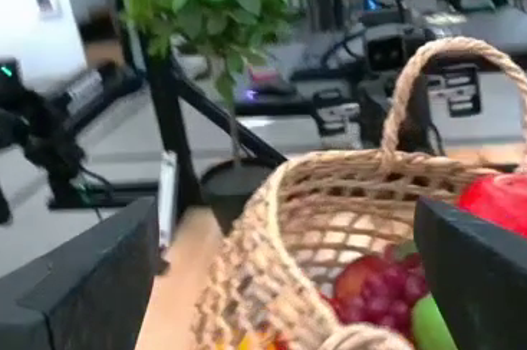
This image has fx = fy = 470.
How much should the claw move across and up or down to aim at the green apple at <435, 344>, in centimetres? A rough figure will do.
12cm right, 20cm down
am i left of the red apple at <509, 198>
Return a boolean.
true
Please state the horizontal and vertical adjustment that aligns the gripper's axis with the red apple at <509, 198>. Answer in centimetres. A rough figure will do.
17cm right, 10cm down
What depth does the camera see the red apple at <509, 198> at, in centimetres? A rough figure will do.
about 33cm
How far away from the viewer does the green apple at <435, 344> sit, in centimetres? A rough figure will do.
about 33cm
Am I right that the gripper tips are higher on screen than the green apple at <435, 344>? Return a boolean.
true
